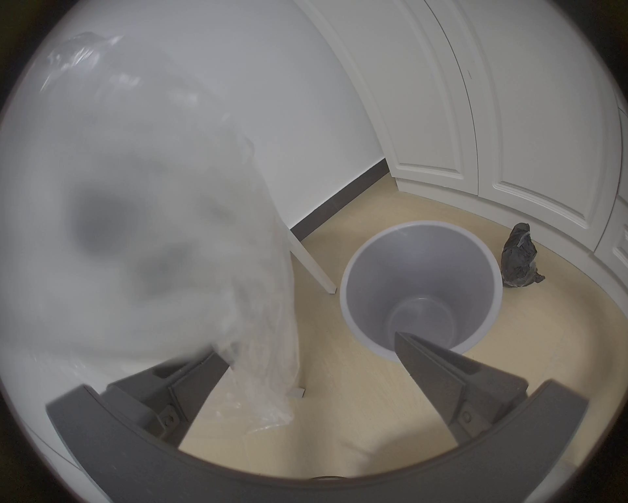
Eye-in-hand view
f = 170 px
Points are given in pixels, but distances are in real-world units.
d(the point at <433, 234>, the point at <377, 127>): 22 inches
the point at <465, 278> z distance from camera: 9 inches
the point at <318, 246> vs the point at <377, 127> nearer: The point at <377, 127>
spatial distance the point at <318, 246> to the point at <415, 232>: 22 inches
farther from lens, the point at <459, 205> or the point at <415, 232>: The point at <459, 205>
Euclidean distance the point at <255, 138> to the point at <465, 278>: 32 inches
